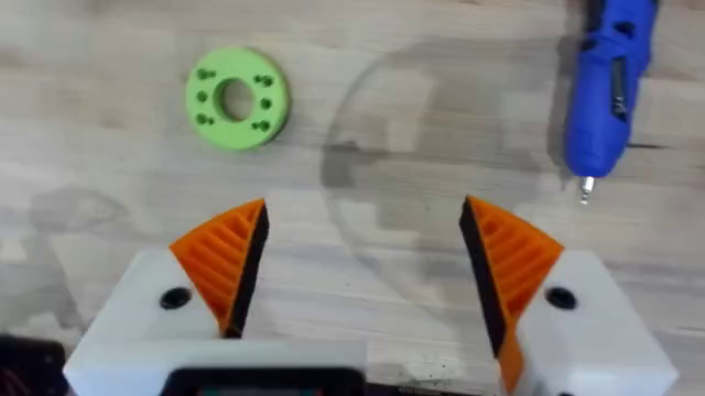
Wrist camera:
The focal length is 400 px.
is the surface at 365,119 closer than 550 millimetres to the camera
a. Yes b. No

a.

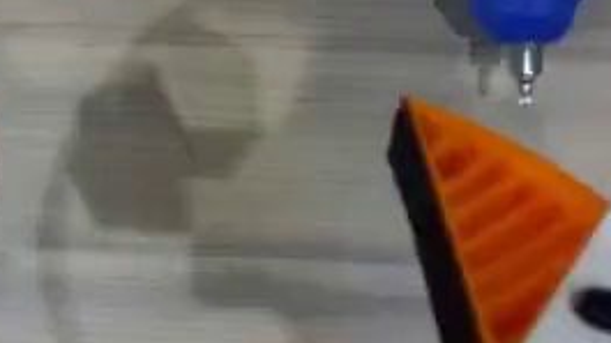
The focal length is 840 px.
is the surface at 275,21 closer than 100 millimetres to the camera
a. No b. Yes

a.

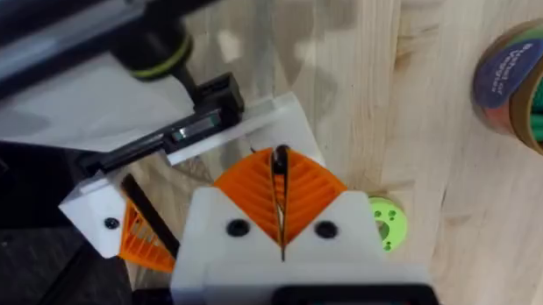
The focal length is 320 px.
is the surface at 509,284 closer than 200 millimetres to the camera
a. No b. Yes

a.

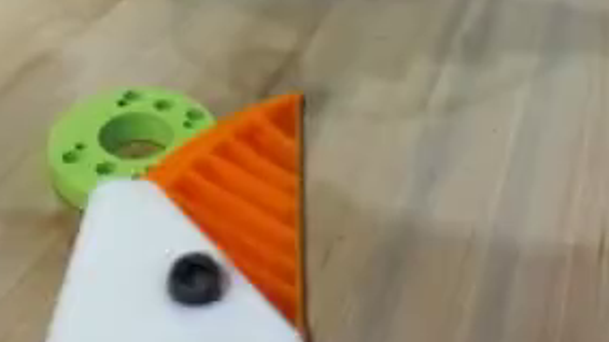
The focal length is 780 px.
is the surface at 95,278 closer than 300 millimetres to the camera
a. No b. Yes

b.

